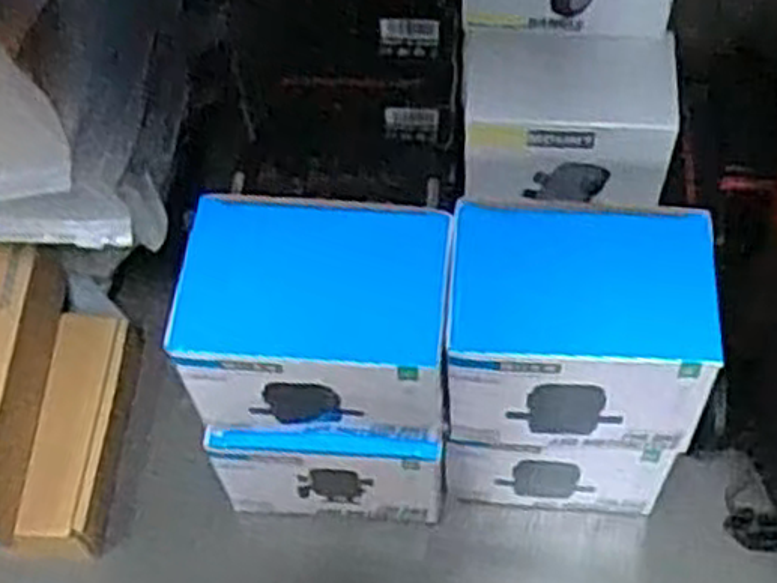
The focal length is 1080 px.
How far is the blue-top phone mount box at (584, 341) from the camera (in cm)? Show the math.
Endpoints: (447, 325), (720, 325)
True size ≈ 12.9 cm
Apparent size = 720 - 447 = 273 px
Distance = focal length · true size / apparent size = 1080 · 12.9 / 273 = 51.0 cm
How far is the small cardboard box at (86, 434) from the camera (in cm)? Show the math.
Endpoints: (101, 316), (48, 555)
True size ≈ 13.7 cm
Apparent size = √((101 - 48)² + (555 - 316)²) = 245 px
Distance = focal length · true size / apparent size = 1080 · 13.7 / 245 = 60.4 cm
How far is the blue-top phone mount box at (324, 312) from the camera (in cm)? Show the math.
Endpoints: (167, 317), (445, 317)
True size ≈ 13.0 cm
Apparent size = 445 - 167 = 278 px
Distance = focal length · true size / apparent size = 1080 · 13.0 / 278 = 50.5 cm
